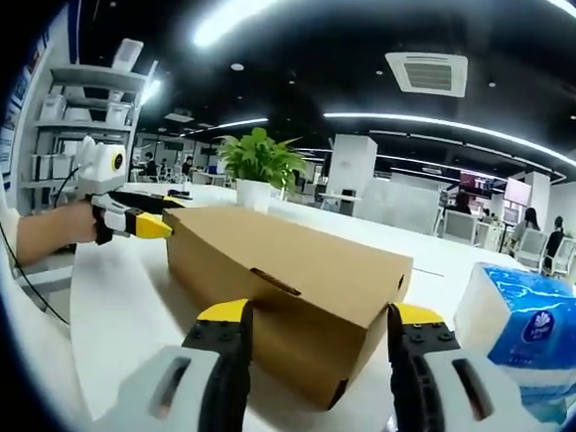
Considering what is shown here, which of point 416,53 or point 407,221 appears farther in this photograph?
point 416,53

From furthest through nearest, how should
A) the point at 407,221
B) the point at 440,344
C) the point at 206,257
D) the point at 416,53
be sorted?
the point at 416,53, the point at 407,221, the point at 206,257, the point at 440,344

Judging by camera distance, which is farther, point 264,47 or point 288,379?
point 264,47

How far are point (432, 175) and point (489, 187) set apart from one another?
262.6 cm

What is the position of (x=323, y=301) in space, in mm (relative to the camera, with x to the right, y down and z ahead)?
(18, 45, 102)

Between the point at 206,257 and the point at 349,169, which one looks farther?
the point at 349,169

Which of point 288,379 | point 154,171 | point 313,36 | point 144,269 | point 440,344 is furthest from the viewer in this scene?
point 154,171

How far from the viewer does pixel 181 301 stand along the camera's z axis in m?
0.211

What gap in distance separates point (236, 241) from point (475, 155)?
19.779 feet

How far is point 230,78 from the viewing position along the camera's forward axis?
9.952 ft

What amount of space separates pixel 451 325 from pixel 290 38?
282.7cm

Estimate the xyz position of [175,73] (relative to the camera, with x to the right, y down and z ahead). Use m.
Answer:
(-2.152, -2.510, 2.718)

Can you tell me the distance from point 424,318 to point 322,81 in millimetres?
3523

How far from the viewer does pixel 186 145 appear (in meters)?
5.377

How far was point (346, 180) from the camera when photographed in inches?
208.61

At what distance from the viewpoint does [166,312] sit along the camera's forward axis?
0.183m

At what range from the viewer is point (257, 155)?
2.422 ft

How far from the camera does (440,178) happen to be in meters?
4.353

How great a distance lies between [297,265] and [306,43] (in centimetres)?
276.9

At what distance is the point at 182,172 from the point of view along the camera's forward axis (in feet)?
16.692

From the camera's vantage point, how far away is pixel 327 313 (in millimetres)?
94

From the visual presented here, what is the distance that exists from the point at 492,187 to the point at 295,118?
14.261ft

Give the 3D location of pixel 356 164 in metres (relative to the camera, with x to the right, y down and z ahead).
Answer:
(1.790, -1.380, 5.221)
